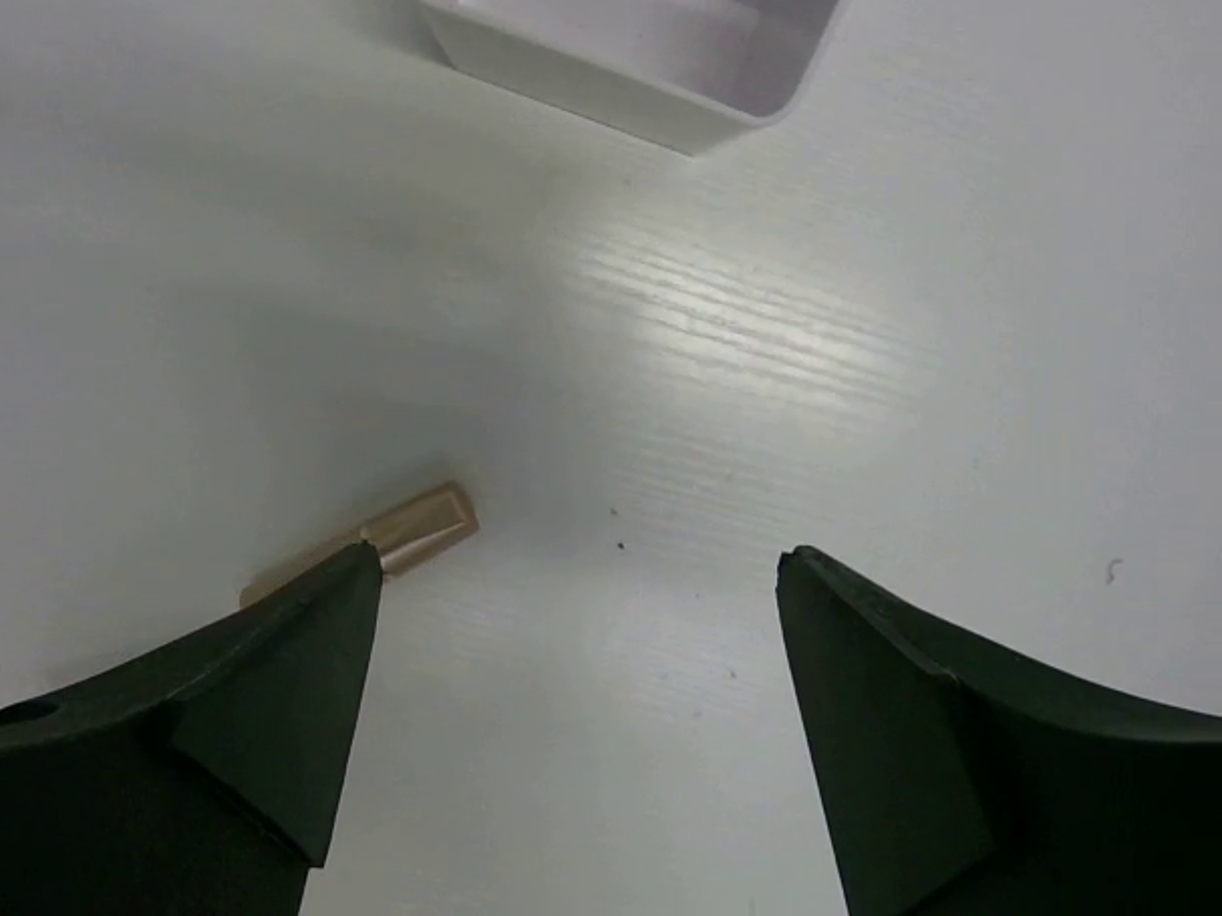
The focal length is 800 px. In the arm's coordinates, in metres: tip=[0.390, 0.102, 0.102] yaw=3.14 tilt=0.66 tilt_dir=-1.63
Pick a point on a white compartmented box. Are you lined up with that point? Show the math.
White compartmented box: at (683, 49)
Where the gripper would land if lowered vertically: (564, 435)
Gap right in the picture ≈ 0.038 m
Gap up in the picture ≈ 0.120 m
Picture right, in the arm's axes = (cos(yaw), sin(yaw)) = (cos(3.14), sin(3.14)) = (-1.000, 0.002)
Picture up, in the arm's axes = (-sin(yaw), cos(yaw)) = (-0.002, -1.000)
Move = gap right · picture right + gap up · picture up = 0.038 · (-1.000, 0.002) + 0.120 · (-0.002, -1.000) = (-0.038, -0.120) m
Goal = tip + move = (0.390, 0.102) + (-0.038, -0.120) = (0.352, -0.018) m
Length of the move = √((-0.038)² + (-0.120)²) = 0.126 m
Lined up (within 0.02 m)? 0.126 ≥ 0.02, so no
